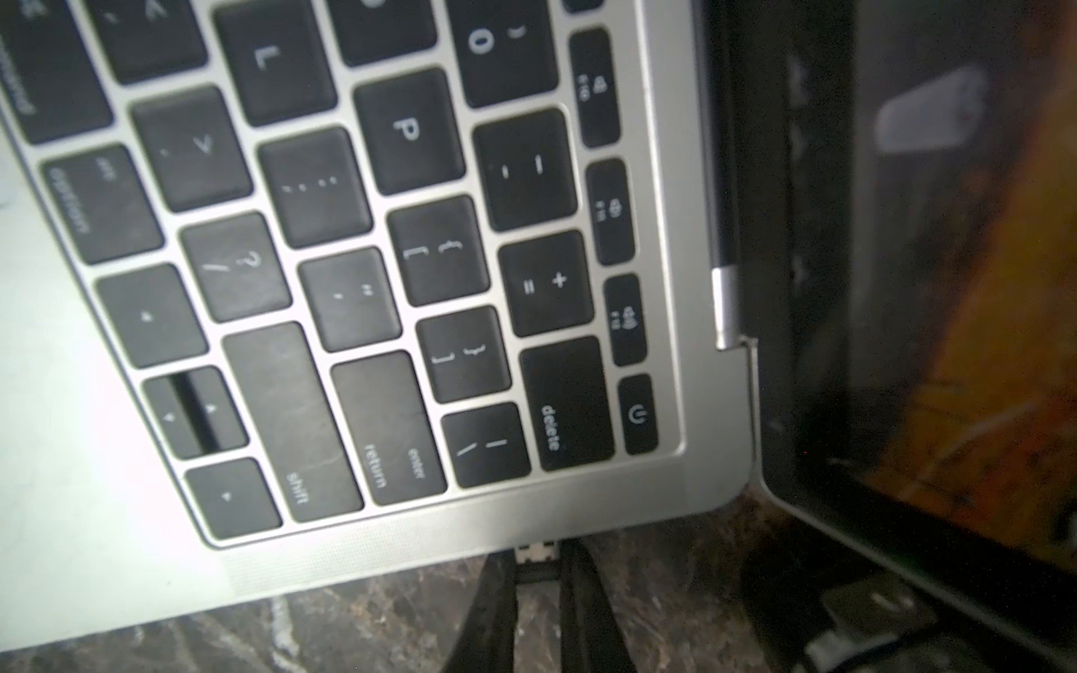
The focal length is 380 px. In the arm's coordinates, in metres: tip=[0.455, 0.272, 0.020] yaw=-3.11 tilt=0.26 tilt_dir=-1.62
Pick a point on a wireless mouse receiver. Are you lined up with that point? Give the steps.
Wireless mouse receiver: pixel (536, 553)
Going straight down, the gripper lands at: (535, 561)
Gap right in the image ~ 0.000 m
Gap up in the image ~ 0.005 m
Image right, in the arm's axes = (cos(yaw), sin(yaw)) = (cos(-3.11), sin(-3.11)) = (-1.000, -0.032)
Image up, in the arm's axes = (-sin(yaw), cos(yaw)) = (0.032, -1.000)
Move = gap right * image right + gap up * image up = 0.000 * (-1.000, -0.032) + 0.005 * (0.032, -1.000) = (0.000, -0.005) m
Goal = tip + move = (0.455, 0.272) + (0.000, -0.005) = (0.455, 0.267) m
Length of the move = sqrt(0.000**2 + (-0.005)**2) = 0.005 m
Lined up (within 0.02 m)? 0.005 < 0.02, so yes
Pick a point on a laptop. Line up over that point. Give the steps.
Laptop: pixel (670, 484)
Going straight down, the gripper lands at: (535, 561)
Gap right in the image ~ 0.030 m
Gap up in the image ~ 0.023 m
Image right, in the arm's axes = (cos(yaw), sin(yaw)) = (cos(-3.11), sin(-3.11)) = (-1.000, -0.032)
Image up, in the arm's axes = (-sin(yaw), cos(yaw)) = (0.032, -1.000)
Move = gap right * image right + gap up * image up = 0.030 * (-1.000, -0.032) + 0.023 * (0.032, -1.000) = (-0.029, -0.024) m
Goal = tip + move = (0.455, 0.272) + (-0.029, -0.024) = (0.426, 0.248) m
Length of the move = sqrt((-0.029)**2 + (-0.024)**2) = 0.038 m
Lined up before moving (within 0.02 m)? 0.038 >= 0.02, so no
